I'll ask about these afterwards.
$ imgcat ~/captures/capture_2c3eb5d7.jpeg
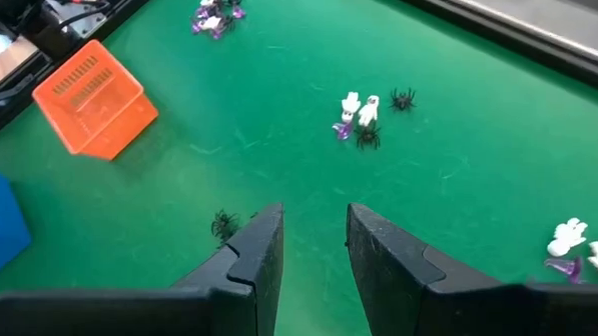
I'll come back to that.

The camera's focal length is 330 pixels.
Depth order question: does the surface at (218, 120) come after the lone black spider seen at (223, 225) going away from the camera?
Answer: yes
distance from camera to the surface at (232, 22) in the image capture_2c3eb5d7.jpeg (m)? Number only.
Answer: 0.475
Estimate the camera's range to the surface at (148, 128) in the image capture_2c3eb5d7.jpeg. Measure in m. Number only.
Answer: 0.432
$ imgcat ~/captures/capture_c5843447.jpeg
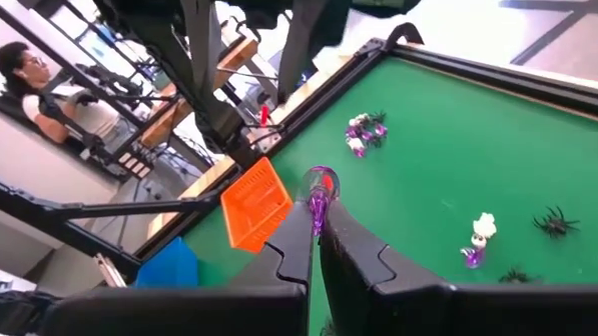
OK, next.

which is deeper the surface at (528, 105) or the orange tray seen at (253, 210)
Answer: orange tray seen at (253, 210)
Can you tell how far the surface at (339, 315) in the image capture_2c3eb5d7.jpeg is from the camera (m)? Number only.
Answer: 0.295
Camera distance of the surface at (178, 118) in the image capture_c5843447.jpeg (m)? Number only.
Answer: 1.684
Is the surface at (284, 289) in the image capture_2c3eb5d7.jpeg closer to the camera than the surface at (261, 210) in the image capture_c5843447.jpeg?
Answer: yes
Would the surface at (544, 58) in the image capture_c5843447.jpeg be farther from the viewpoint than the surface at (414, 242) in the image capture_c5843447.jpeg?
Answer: yes
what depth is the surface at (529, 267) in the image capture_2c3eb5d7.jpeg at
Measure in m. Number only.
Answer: 0.278
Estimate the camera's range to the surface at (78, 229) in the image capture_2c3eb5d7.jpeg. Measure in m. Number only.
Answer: 0.395
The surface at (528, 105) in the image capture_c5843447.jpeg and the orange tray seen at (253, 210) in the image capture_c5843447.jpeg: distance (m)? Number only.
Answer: 0.442
